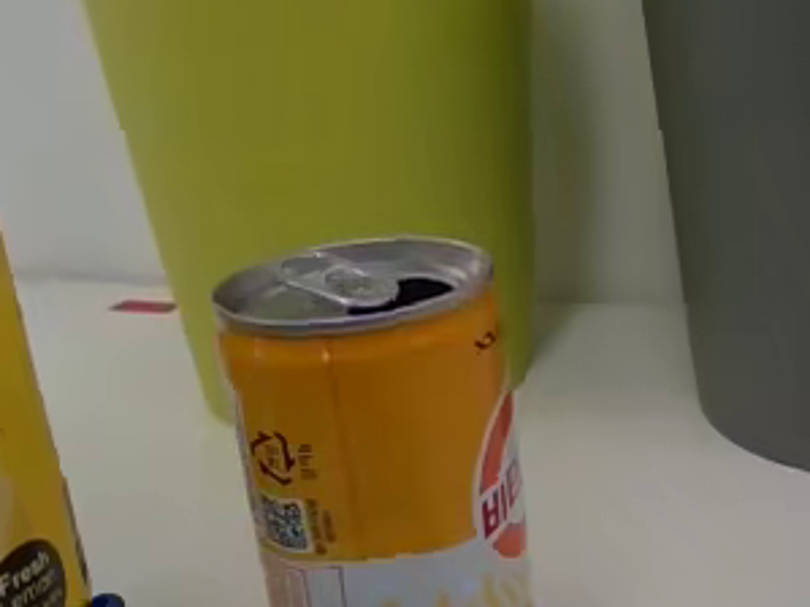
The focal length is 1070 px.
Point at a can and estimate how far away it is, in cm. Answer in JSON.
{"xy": [377, 445], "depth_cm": 18.0}
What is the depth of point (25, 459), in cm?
18.6
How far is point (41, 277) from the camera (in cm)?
72.8
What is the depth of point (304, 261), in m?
0.21
